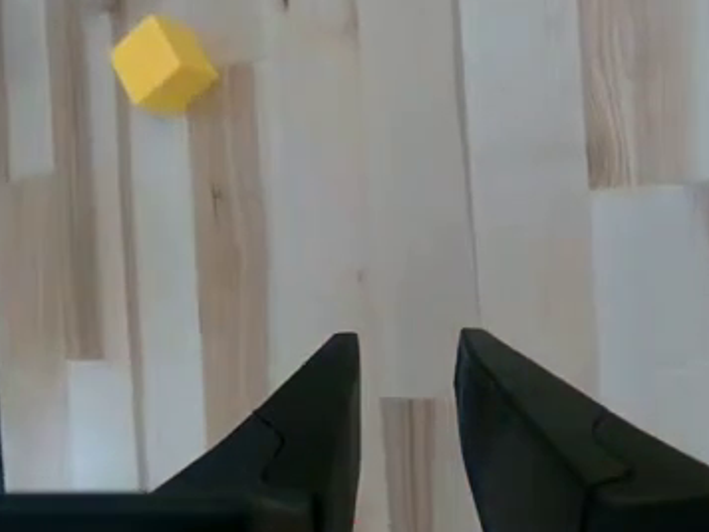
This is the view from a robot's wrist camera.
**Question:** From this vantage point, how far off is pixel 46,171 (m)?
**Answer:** 0.341 m

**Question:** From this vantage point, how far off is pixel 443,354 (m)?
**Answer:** 0.262 m

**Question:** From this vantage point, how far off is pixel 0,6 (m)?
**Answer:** 0.351 m

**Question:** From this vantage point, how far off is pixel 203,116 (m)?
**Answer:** 0.302 m

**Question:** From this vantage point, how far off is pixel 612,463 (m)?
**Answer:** 0.064 m

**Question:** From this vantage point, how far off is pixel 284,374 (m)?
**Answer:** 0.290 m

